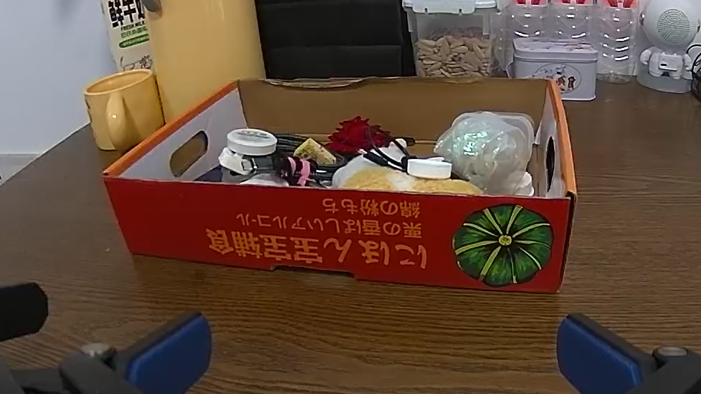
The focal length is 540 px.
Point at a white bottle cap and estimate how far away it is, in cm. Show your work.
Pixel: (434, 167)
Edges: (406, 167), (451, 167)
Apparent size = 451 - 406 = 45 px
Physical size: about 3.0 cm
Depth = focal length * physical size / apparent size = 540 * 3.0 / 45 = 36.0 cm
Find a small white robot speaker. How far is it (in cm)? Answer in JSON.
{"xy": [669, 21], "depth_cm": 60.7}
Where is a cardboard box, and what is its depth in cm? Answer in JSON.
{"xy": [367, 235], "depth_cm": 32.2}
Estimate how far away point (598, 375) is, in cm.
10.7
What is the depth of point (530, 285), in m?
0.315
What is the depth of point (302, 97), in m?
0.536
